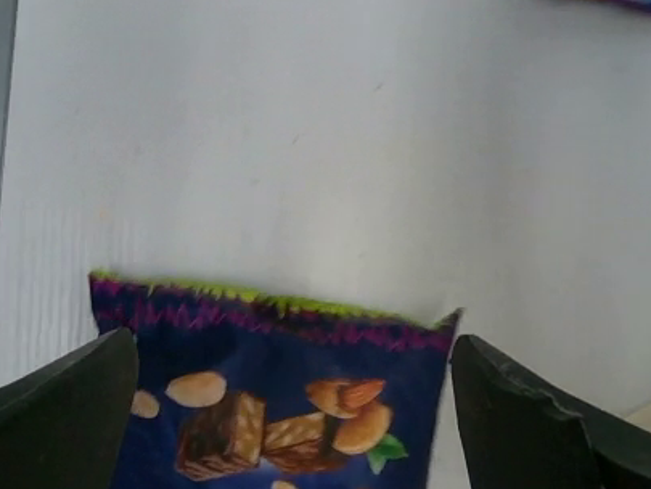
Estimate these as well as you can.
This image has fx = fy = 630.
Query: At what distance from the camera does the spot at x=312, y=42 appear?
[A] 230 mm
[B] 365 mm
[C] 144 mm
Result: B
Query: Need depth of the spot at x=603, y=140 from the camera.
[A] 633 mm
[B] 383 mm
Result: B
Query: Which one is closer to the lens, the spot at x=169, y=443 or the spot at x=283, y=168, in this image?
[A] the spot at x=169, y=443
[B] the spot at x=283, y=168
Result: A
Query: Tell me the distance from the viewpoint to the spot at x=142, y=18.
[A] 354 mm
[B] 681 mm
Result: A
Query: From this vantage point, how far off is the spot at x=248, y=94?
[A] 358 mm
[B] 84 mm
[C] 739 mm
[D] 173 mm
Result: A
Query: What distance is there between the spot at x=283, y=168 and the spot at x=169, y=443?
[A] 96 mm
[B] 159 mm
[C] 58 mm
Result: B
Query: How far is the spot at x=556, y=89 from where the picture was taken?
[A] 382 mm
[B] 560 mm
[C] 178 mm
[D] 261 mm
Result: A
